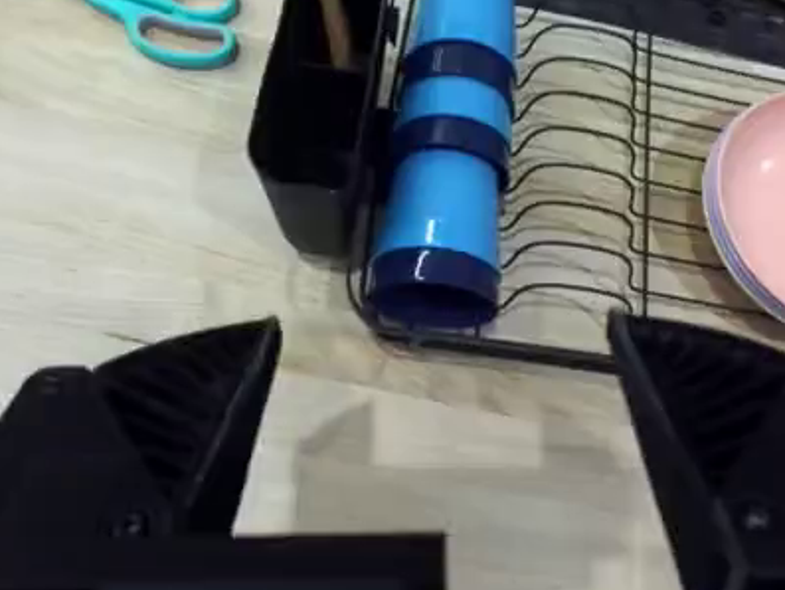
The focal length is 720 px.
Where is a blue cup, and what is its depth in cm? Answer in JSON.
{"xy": [436, 256], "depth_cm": 37.8}
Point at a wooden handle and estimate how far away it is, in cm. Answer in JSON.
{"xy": [343, 36], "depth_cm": 41.5}
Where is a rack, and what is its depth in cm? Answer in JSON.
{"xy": [629, 96], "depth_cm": 54.4}
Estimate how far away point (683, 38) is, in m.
1.642
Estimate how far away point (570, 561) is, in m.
0.426
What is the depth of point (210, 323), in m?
0.443
